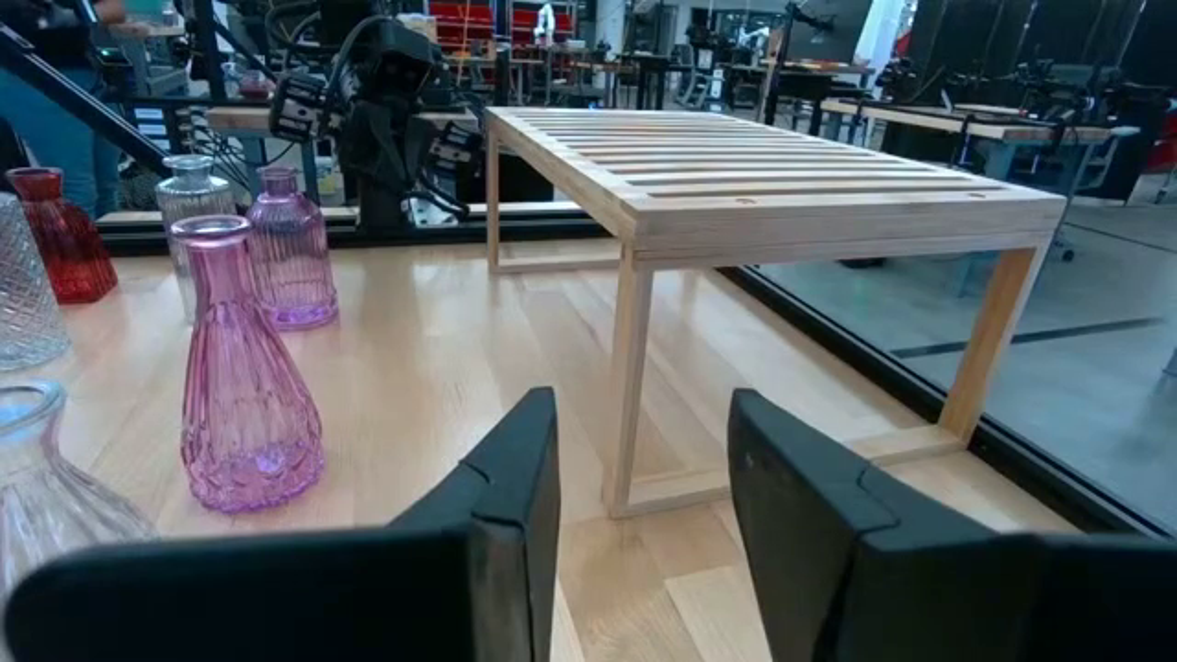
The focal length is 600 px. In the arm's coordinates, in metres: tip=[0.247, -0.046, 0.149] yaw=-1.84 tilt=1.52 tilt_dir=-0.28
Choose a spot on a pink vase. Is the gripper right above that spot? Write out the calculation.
Pink vase: pixel (251, 444)
Spot straight below the gripper: below the image
Gap right in the image ≈ -0.173 m
Gap up in the image ≈ 0.161 m
Image right, in the arm's axes = (cos(yaw), sin(yaw)) = (cos(-1.84), sin(-1.84)) = (-0.266, -0.964)
Image up, in the arm's axes = (-sin(yaw), cos(yaw)) = (0.964, -0.266)
Move = gap right × image right + gap up × image up = -0.173 × (-0.266, -0.964) + 0.161 × (0.964, -0.266) = (0.201, 0.124) m
New position = tip + move = (0.247, -0.046) + (0.201, 0.124) = (0.448, 0.078) m
Distance to move = √(0.201² + 0.124²) = 0.236 m
Lined up (within 0.02 m)? 0.236 ≥ 0.02, so no
